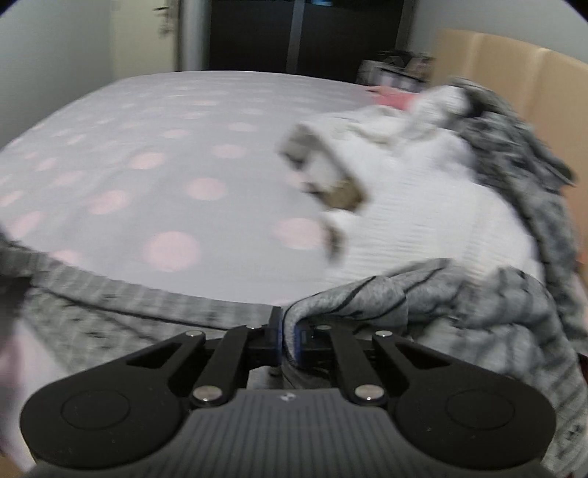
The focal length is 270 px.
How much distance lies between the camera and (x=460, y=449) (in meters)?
0.033

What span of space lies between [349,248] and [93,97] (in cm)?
143.3

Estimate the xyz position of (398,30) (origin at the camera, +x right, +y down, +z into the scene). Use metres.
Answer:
(0.906, -1.851, 1.668)

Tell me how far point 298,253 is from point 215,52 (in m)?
2.446

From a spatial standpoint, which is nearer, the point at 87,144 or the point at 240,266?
the point at 240,266

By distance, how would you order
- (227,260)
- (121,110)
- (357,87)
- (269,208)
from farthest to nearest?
(357,87)
(121,110)
(269,208)
(227,260)

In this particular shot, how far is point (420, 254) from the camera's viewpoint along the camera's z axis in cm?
23.2

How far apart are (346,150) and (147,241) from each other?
31.0 centimetres

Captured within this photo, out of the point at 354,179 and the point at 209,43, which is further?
the point at 209,43

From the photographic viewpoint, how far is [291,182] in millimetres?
486

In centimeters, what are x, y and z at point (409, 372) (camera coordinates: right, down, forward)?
(3.1, 3.3, 6.2)

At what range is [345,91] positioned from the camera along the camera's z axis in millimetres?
1147

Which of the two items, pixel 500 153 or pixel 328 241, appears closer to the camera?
pixel 500 153

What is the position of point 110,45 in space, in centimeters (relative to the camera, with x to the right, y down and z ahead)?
(-172.8, -191.7, 162.7)

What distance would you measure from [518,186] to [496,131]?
0.248 feet

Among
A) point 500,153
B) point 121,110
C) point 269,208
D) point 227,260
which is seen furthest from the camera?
point 121,110

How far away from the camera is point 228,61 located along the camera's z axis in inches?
78.35

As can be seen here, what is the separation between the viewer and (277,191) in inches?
18.12

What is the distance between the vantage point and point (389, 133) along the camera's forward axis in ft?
1.103

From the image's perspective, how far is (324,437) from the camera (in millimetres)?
42

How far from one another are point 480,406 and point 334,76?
2525 millimetres

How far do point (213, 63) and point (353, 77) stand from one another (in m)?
1.258

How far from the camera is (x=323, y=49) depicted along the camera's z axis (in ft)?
6.158
